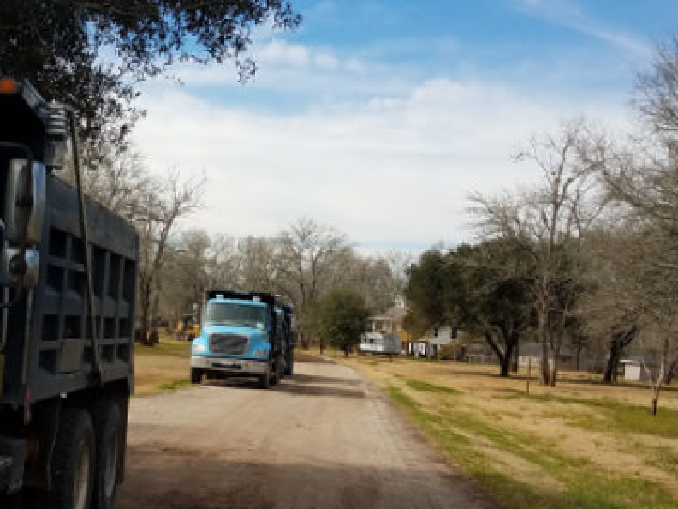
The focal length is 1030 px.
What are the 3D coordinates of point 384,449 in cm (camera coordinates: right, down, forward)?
(69, 309, 1648)

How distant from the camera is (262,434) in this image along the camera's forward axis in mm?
16945

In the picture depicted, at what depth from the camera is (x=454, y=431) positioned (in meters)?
21.6

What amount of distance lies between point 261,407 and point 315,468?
1050 centimetres

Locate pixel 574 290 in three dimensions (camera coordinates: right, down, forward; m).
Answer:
(12.25, 1.89, 55.89)

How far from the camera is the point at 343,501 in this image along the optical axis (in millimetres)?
10770

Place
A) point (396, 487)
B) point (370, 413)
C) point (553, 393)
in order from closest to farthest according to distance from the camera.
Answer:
point (396, 487) < point (370, 413) < point (553, 393)

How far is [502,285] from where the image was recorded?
230 ft

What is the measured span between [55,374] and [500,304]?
67.0m

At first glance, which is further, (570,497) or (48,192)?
(570,497)

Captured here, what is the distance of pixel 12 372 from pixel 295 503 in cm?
514

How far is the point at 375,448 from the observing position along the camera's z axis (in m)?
16.6

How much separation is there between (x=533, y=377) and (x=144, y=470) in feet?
222

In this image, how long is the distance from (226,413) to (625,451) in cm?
768

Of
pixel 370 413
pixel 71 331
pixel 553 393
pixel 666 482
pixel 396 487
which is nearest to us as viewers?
pixel 71 331

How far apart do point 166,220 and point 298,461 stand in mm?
53101

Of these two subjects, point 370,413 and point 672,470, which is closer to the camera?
point 672,470

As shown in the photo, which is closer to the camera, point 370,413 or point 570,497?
point 570,497

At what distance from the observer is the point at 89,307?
7149mm

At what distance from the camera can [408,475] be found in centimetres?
1344

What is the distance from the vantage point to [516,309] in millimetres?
72060

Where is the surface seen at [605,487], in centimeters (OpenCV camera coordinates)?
(346, 306, 1400)

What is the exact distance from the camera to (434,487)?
1251 centimetres
